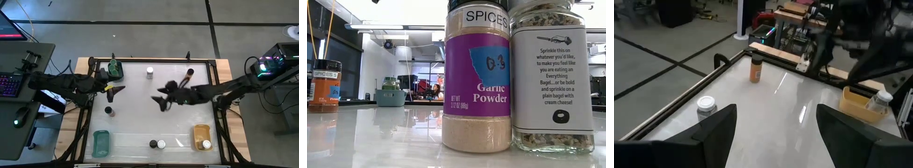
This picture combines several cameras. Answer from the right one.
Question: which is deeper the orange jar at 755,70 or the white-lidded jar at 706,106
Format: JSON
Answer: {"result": "orange jar"}

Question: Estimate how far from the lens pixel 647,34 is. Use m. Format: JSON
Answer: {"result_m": 2.736}

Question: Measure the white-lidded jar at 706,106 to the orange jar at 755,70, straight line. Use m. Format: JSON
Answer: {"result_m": 0.284}

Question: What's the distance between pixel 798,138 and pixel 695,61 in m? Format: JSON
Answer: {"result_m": 2.219}

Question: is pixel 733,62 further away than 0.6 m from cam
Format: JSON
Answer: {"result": true}

